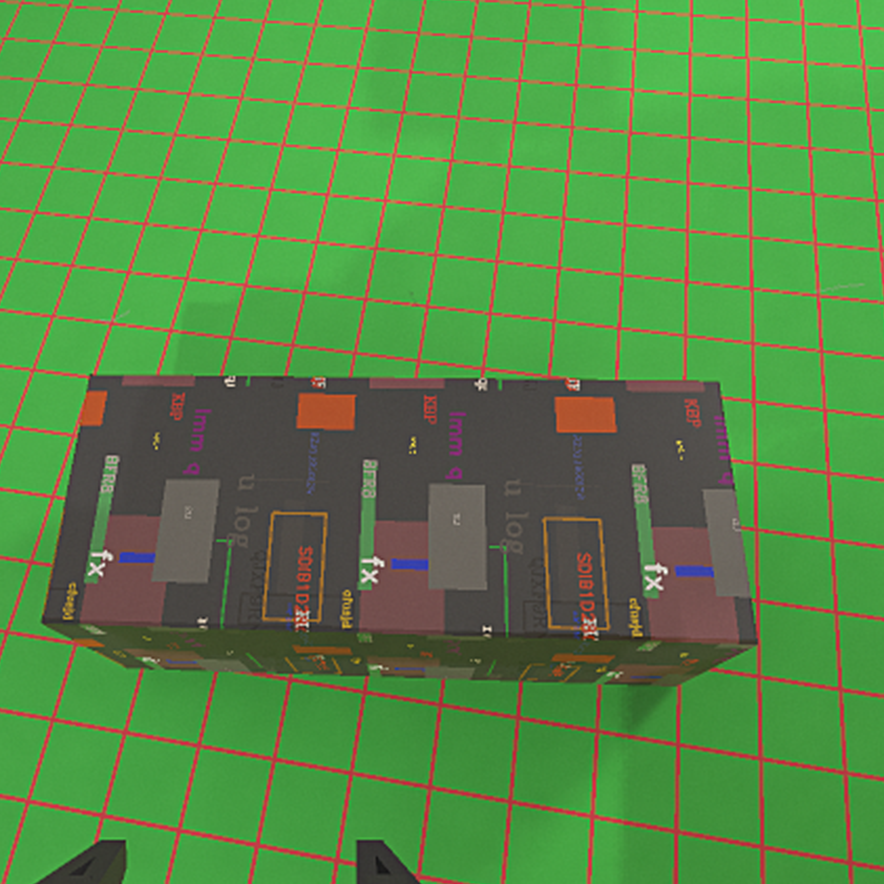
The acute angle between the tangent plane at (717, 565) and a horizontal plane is 0°.
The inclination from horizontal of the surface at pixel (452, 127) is 0°.
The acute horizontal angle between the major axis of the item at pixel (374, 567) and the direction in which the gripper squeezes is 2°.
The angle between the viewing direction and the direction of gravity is 24°.
